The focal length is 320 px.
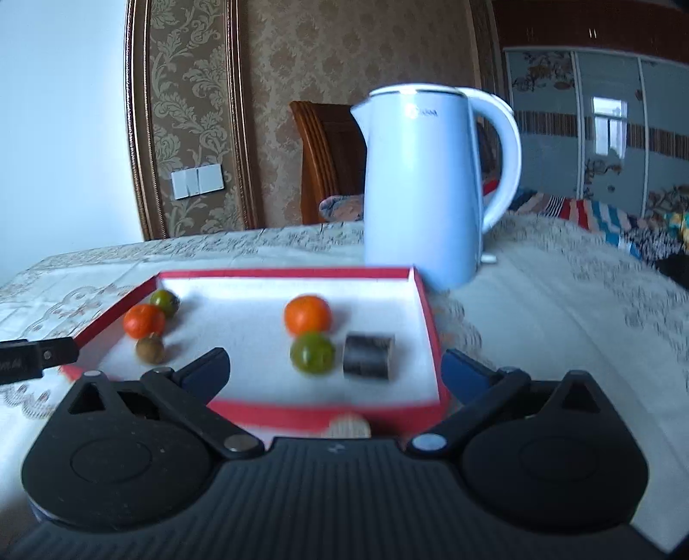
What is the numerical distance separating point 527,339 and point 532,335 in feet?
0.036

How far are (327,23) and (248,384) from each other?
155.6 centimetres

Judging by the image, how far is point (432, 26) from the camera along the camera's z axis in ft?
5.442

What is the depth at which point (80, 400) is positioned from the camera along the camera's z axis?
6.0 cm

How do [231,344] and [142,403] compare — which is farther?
[231,344]

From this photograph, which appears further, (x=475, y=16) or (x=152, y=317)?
(x=475, y=16)

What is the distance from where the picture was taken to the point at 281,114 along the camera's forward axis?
1165 millimetres

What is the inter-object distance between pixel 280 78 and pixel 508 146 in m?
1.091

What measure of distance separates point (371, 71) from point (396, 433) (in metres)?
1.679

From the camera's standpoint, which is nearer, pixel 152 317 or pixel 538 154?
pixel 152 317

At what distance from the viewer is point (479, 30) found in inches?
79.35

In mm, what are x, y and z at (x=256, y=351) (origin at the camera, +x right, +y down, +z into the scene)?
(-69, 70, 272)

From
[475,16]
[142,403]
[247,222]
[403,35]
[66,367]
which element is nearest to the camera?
[142,403]

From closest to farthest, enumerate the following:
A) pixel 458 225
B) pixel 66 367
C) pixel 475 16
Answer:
1. pixel 66 367
2. pixel 458 225
3. pixel 475 16

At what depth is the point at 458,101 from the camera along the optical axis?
300 millimetres

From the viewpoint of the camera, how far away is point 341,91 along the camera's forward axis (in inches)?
52.14

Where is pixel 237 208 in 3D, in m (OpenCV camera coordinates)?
(-0.345, -0.225, 1.095)

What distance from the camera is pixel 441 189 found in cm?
33.2

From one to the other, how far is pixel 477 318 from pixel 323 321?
0.502ft

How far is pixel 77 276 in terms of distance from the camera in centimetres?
49.1

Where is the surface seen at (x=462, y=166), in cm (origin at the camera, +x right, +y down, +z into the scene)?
(14.3, -11.8, 32.6)

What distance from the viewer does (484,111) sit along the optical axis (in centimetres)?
31.7

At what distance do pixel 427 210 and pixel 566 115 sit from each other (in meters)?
3.415
